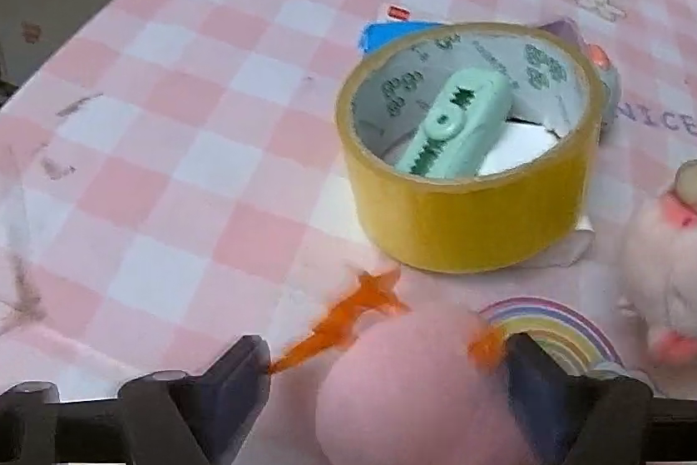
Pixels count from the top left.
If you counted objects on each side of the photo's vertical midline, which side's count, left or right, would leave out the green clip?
Left
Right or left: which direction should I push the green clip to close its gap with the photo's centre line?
Left
